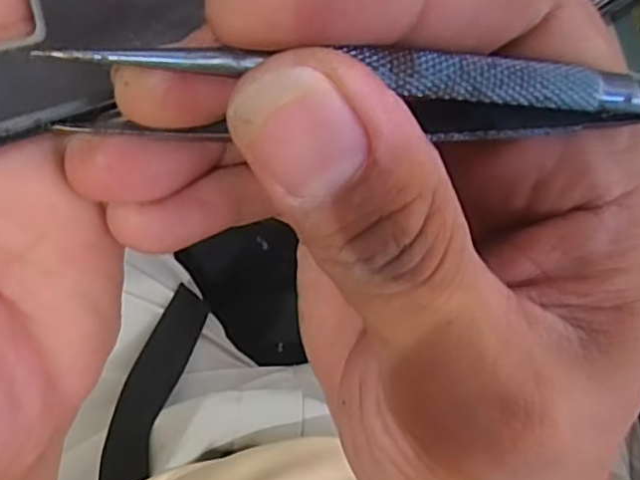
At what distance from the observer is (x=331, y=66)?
0.079m

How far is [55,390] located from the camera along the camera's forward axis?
0.105m

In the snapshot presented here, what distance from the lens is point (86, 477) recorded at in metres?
0.357

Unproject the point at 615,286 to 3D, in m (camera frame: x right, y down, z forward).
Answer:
(0.049, 0.008, 0.112)

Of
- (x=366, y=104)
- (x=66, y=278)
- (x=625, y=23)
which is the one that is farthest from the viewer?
(x=625, y=23)

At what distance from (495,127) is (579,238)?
2.6cm

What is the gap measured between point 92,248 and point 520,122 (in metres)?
0.073

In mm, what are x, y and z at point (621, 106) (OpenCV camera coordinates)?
(45, -20, 100)

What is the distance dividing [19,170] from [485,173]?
7.7 centimetres

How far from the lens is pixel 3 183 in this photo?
3.59 inches

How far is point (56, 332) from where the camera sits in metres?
0.104

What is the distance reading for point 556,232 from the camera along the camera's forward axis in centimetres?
11.2

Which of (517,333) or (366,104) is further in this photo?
(517,333)

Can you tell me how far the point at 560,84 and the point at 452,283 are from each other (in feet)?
0.110

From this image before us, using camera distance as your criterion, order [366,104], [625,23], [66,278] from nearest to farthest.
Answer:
[366,104] → [66,278] → [625,23]

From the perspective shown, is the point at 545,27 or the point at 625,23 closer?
the point at 545,27

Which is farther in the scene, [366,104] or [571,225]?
[571,225]

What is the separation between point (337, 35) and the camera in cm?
8.5

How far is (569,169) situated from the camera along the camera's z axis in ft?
0.356

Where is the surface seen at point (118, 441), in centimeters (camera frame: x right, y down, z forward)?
(-12.1, 12.0, 36.8)

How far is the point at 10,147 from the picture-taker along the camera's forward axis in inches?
3.61

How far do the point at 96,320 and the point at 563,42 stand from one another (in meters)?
0.089
